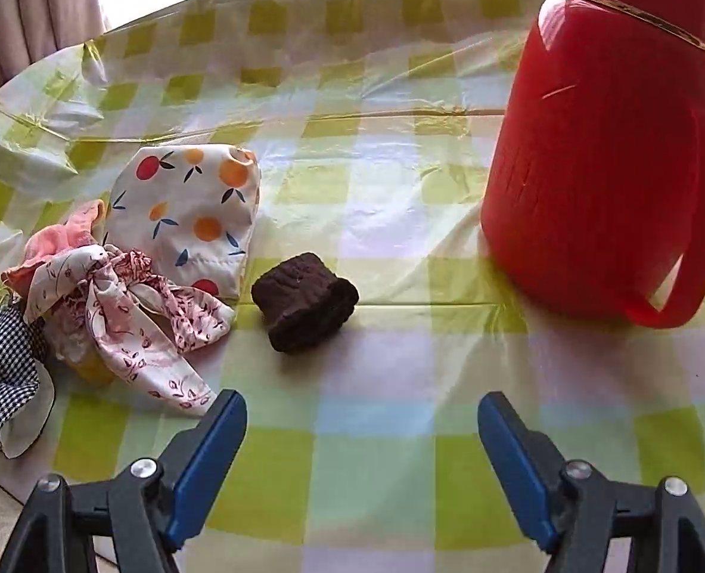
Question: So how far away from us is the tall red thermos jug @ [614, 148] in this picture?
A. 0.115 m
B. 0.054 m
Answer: A. 0.115 m

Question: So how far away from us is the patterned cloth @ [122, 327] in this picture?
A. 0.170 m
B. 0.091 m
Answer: A. 0.170 m

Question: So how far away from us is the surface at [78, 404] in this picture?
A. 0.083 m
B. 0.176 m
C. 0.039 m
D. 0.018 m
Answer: B. 0.176 m

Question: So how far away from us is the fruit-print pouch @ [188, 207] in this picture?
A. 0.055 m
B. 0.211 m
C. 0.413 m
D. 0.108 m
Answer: B. 0.211 m

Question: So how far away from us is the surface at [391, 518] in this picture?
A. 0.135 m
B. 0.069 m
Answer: A. 0.135 m

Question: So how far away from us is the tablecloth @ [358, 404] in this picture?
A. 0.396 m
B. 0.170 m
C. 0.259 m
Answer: B. 0.170 m

